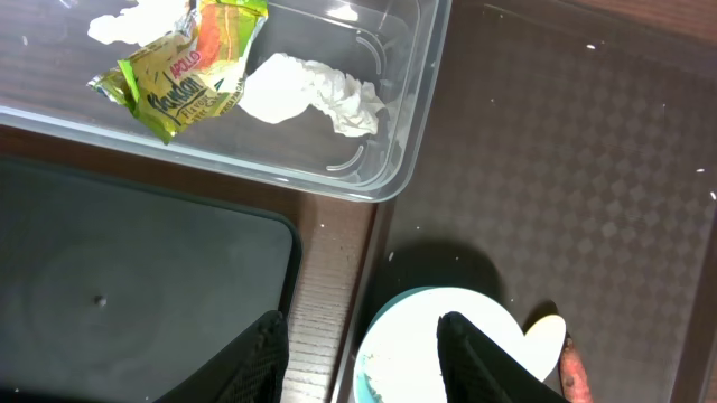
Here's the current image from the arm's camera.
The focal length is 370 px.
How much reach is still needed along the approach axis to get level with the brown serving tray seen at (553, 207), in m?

Roughly 0.193 m

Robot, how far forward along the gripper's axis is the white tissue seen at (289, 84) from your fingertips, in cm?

Roughly 17.7 cm

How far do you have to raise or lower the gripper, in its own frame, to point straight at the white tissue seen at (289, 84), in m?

Up 0.037 m

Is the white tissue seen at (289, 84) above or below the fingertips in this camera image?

Above

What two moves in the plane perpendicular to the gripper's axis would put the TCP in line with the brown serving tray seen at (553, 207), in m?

Right 0.157 m and down 0.061 m

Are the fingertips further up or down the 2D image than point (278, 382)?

Up

